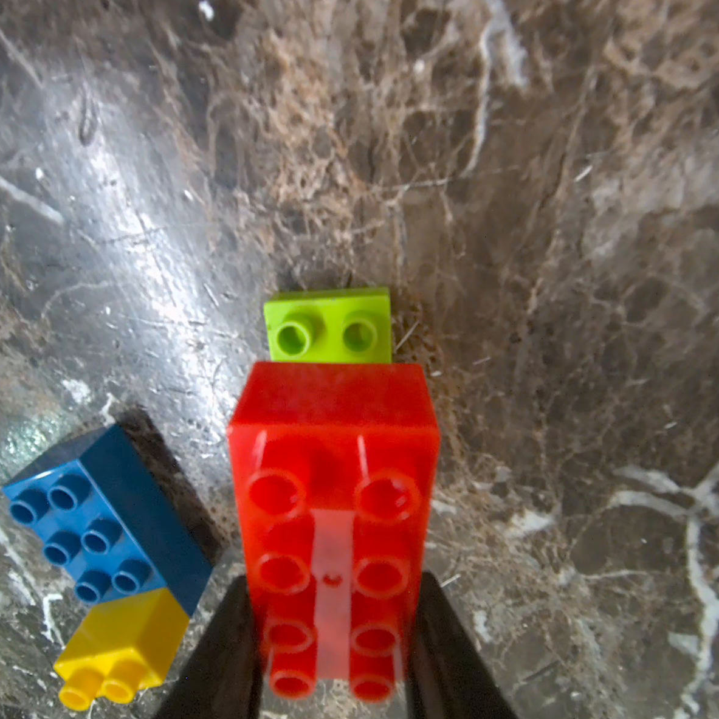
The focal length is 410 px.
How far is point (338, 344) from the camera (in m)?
0.11
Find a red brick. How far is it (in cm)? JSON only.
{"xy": [329, 443], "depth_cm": 6.3}
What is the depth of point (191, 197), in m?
0.10
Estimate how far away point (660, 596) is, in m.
0.14
